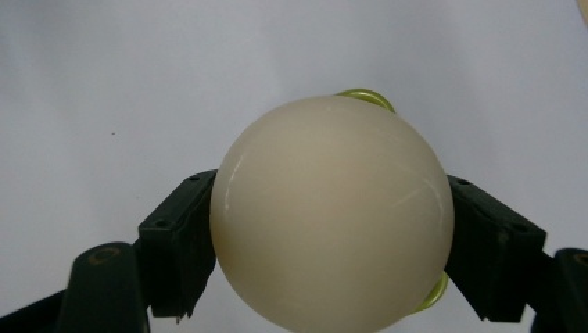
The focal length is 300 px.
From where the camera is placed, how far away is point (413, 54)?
0.669 feet

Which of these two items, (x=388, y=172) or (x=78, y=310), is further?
(x=388, y=172)

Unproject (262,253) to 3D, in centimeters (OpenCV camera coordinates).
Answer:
(-0.8, 2.2, 7.5)

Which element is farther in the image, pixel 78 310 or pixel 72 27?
pixel 72 27

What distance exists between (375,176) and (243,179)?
1.27 inches

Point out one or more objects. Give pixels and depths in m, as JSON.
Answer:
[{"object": "cream soap bar", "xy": [333, 214], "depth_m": 0.072}]

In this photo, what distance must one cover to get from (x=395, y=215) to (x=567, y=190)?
207mm

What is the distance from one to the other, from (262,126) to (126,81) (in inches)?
6.67

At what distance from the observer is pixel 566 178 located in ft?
0.666

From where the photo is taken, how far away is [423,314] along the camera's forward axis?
0.659ft

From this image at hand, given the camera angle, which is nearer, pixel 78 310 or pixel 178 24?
pixel 78 310

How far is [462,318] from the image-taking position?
20.1 centimetres

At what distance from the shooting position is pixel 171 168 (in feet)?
0.662

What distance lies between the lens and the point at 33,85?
203mm

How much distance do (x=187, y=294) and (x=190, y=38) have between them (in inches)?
7.22

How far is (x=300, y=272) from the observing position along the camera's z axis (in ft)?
0.243

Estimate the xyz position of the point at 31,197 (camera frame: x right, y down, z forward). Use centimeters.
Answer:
(-17.7, 2.1, 20.1)

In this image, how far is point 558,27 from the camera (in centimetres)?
20.5
